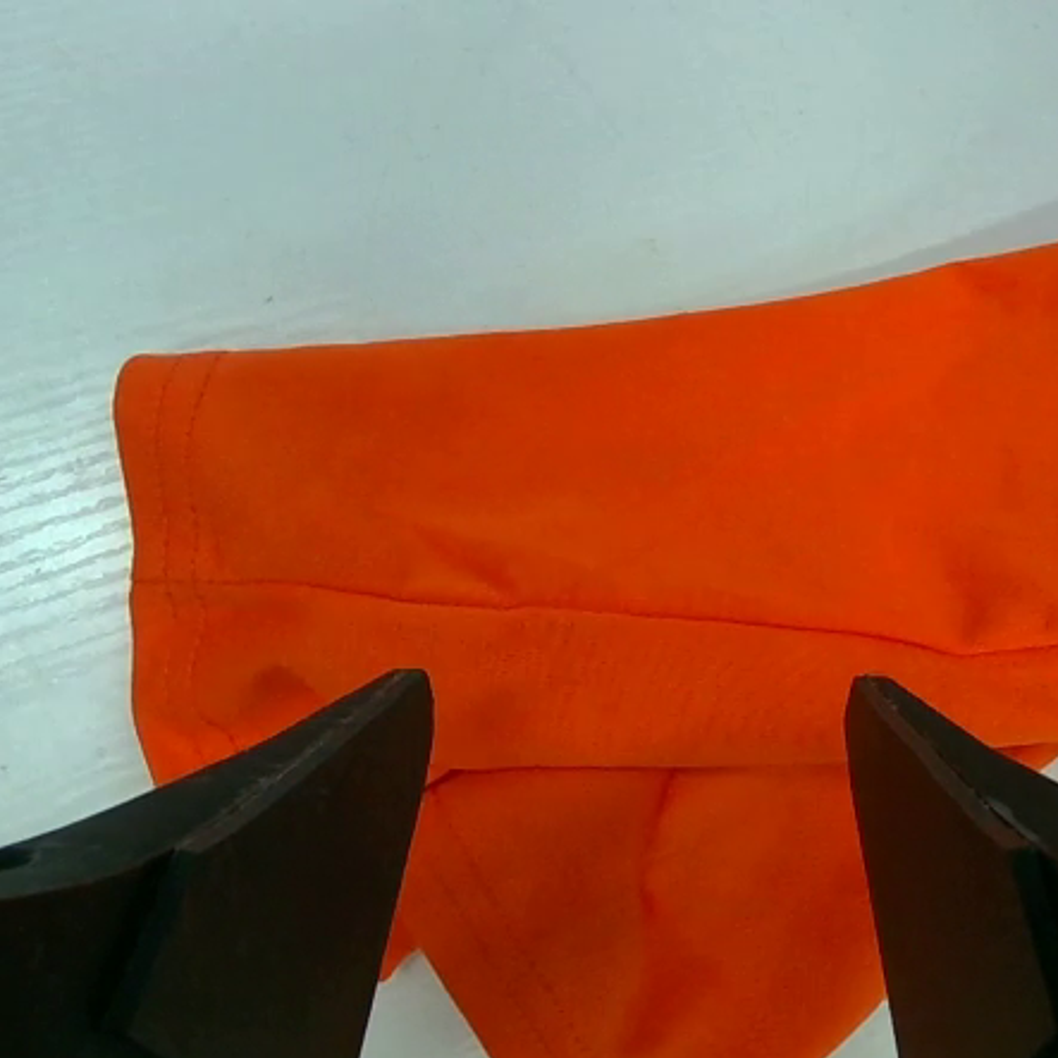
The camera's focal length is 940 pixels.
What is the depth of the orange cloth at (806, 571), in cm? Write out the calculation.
True size ≈ 17.2 cm
Edges: (769, 305), (867, 1012)
Size in pixels = √((867 - 769)² + (1012 - 305)²) = 714 px
Distance from the camera = focal length × true size / size in pixels = 940 × 17.2 / 714 = 22.6 cm
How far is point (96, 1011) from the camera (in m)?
0.065
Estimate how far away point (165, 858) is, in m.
0.075
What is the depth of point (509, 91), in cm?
23.4
